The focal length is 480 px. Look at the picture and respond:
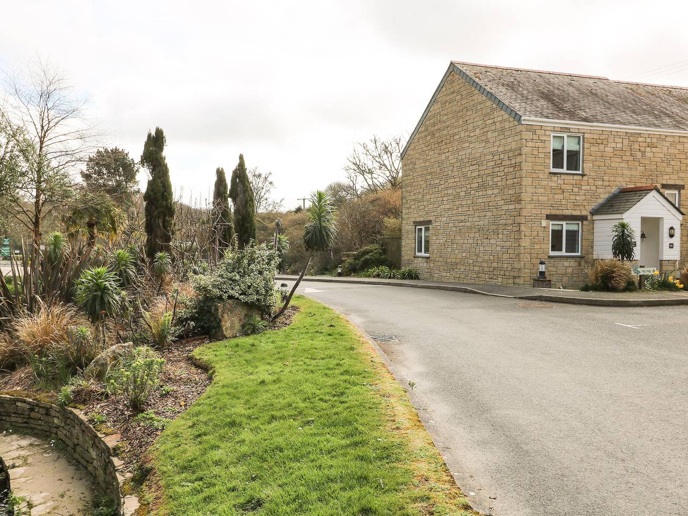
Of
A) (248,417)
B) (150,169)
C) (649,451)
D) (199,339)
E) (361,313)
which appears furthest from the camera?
(150,169)

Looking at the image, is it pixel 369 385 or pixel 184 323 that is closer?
pixel 369 385

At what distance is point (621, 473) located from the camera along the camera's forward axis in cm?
398

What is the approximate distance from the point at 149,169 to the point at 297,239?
17234 mm

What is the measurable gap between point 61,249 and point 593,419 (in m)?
12.5

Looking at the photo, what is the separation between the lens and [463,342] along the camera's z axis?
8984 millimetres

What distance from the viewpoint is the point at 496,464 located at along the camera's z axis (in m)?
4.21

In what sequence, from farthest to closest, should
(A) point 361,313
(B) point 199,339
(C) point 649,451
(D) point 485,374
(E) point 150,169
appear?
(E) point 150,169 → (A) point 361,313 → (B) point 199,339 → (D) point 485,374 → (C) point 649,451

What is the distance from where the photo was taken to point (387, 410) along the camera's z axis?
205 inches

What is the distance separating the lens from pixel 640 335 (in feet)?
30.6

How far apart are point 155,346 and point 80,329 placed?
1367 millimetres

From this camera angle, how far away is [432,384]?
6.52 metres

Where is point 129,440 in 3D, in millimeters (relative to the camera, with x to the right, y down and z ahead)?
(-2546, 2164, 5699)

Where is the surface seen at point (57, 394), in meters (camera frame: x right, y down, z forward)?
(-4.41, 2.11, 7.41)

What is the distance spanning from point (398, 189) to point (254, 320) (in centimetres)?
2429

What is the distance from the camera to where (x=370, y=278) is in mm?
24812

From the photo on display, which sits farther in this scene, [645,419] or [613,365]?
[613,365]

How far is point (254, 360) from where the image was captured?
7680 millimetres

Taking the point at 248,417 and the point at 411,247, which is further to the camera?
the point at 411,247

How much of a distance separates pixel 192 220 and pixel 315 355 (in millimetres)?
8004

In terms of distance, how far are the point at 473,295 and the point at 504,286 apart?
2194mm

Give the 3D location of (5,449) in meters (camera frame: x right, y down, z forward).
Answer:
(-4.95, 2.80, 7.03)

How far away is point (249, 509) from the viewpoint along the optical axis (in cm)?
386
